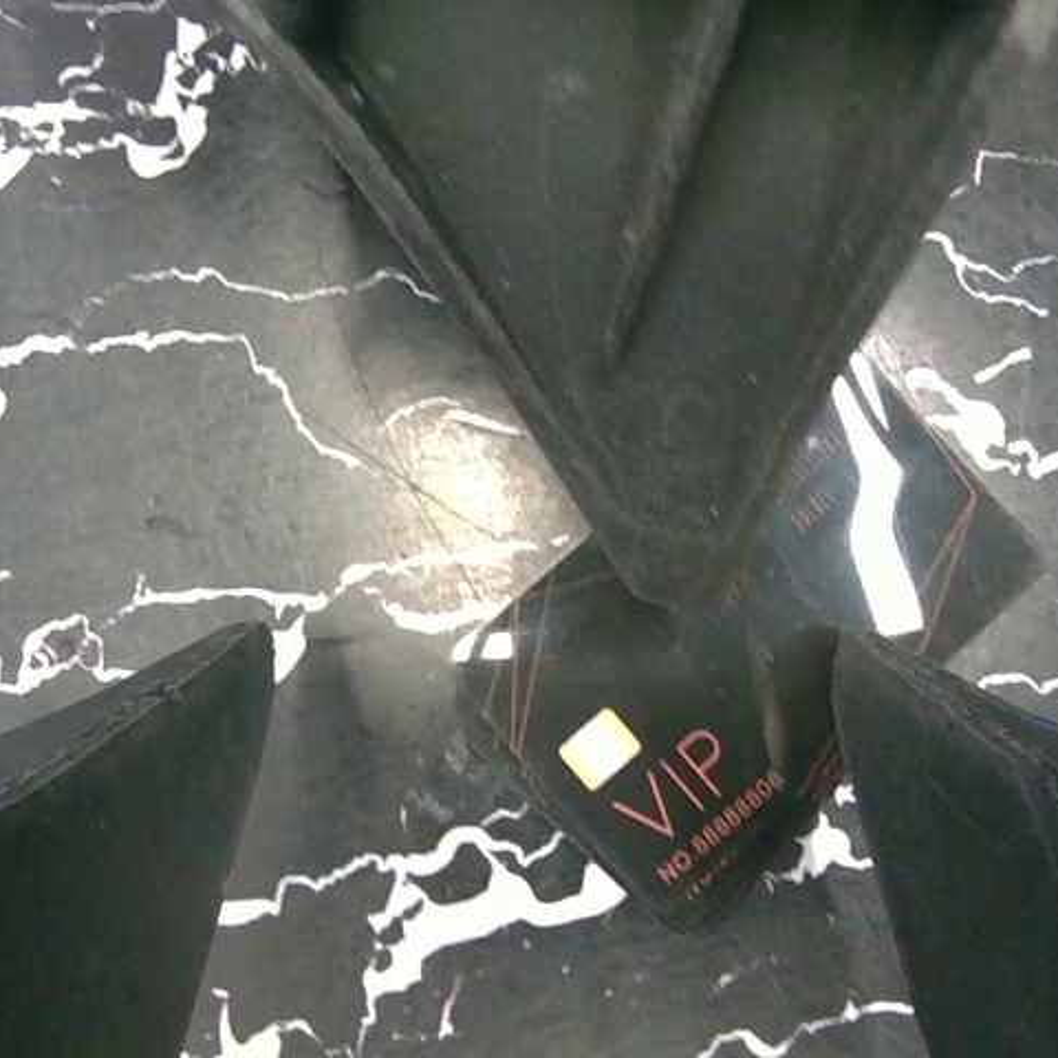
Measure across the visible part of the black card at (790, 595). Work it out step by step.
Real size ≈ 9.0 cm
Opposite edges: (549, 814), (948, 454)
Apparent size = √((948 - 549)² + (814 - 454)²) = 537 px
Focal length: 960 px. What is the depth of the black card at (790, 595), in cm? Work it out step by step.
Distance from the camera = focal length × real size / apparent size = 960 × 9.0 / 537 = 16.1 cm
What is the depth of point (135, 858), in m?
0.102
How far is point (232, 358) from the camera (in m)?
0.177
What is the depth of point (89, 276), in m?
0.179
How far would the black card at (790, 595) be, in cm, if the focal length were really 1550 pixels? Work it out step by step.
Distance from the camera = focal length × real size / apparent size = 1550 × 9.0 / 537 = 26.0 cm
